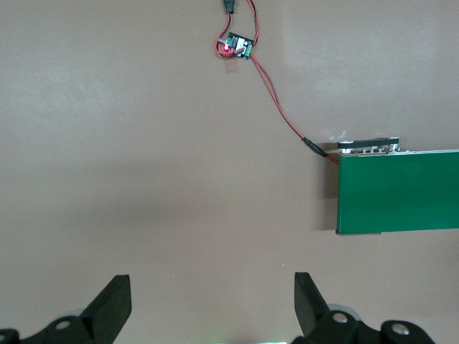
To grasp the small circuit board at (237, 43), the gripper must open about 3.4 centimetres.
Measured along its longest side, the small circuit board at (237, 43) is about 4.9 centimetres.
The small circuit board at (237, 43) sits 51.3 centimetres from the camera.
